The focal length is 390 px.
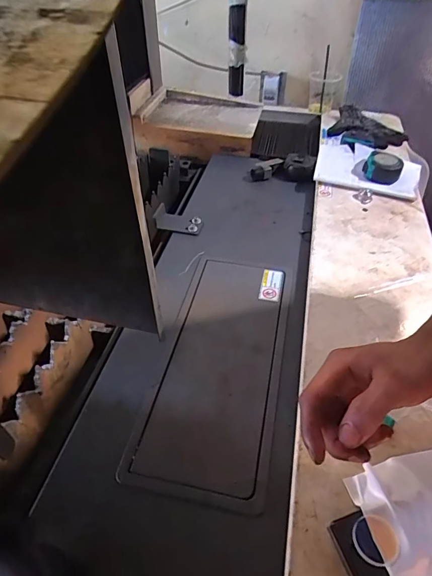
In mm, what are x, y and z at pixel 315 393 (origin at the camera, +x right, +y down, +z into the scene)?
(80, 84, 310)

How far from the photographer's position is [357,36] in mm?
1846

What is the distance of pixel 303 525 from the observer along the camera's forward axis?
0.365 meters

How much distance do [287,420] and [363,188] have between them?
545 millimetres

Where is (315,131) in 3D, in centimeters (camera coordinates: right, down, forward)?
(29.0, -45.5, 112.4)

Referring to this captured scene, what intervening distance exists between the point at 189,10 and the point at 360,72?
39.88 inches

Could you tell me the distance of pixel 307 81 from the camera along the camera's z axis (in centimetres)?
213.9

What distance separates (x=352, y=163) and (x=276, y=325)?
515 millimetres

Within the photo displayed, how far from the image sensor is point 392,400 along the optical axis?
0.284m

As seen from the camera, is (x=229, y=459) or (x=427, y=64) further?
(x=427, y=64)

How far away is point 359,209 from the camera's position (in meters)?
0.766

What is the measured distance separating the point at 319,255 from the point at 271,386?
0.268m

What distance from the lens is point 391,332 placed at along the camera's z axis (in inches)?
21.09

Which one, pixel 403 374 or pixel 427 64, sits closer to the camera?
pixel 403 374

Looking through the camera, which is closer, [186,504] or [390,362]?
[390,362]

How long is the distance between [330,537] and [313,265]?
1.274ft

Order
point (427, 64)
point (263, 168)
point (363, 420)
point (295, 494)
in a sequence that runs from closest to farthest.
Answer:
point (363, 420)
point (295, 494)
point (263, 168)
point (427, 64)

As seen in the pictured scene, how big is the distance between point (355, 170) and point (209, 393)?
0.618 m

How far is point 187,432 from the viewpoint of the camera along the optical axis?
0.444 m

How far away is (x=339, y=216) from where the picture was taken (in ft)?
2.415

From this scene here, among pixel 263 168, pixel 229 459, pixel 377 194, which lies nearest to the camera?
pixel 229 459

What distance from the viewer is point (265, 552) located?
366mm

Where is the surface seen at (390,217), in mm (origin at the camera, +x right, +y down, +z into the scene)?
(337, -135, 747)
